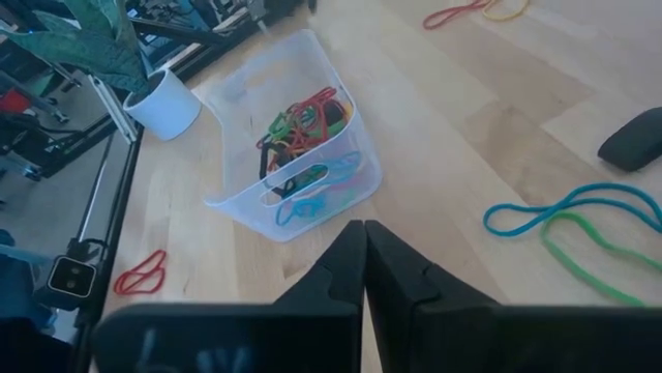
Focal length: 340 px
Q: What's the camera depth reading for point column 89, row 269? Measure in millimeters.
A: 396 mm
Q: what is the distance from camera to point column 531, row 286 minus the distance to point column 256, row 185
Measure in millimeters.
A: -45 mm
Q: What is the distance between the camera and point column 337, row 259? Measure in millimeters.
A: 77 mm
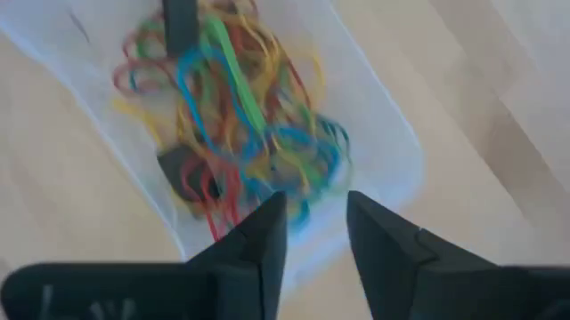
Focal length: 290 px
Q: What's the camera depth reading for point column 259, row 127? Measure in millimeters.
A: 190 mm
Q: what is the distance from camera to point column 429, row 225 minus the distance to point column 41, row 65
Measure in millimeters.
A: 41 mm
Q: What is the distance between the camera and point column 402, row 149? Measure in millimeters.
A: 236 mm
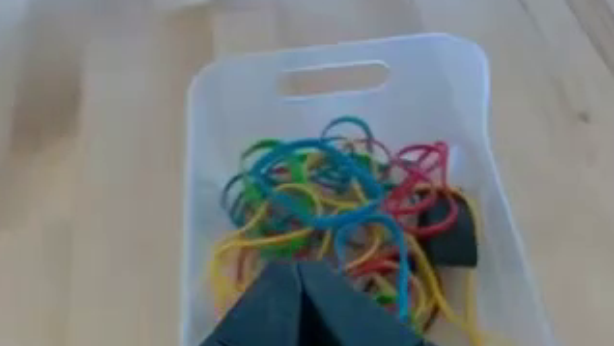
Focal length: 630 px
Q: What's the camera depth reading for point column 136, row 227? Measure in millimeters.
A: 344 mm
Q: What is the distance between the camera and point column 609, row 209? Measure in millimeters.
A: 343 mm
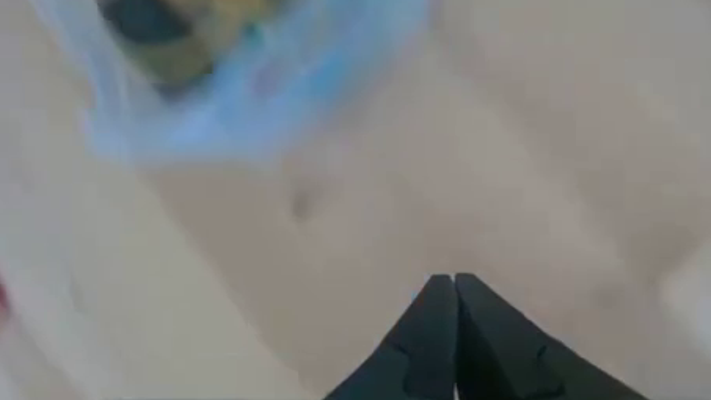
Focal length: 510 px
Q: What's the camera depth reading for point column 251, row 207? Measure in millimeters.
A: 235 mm
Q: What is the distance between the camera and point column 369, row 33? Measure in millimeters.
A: 221 mm
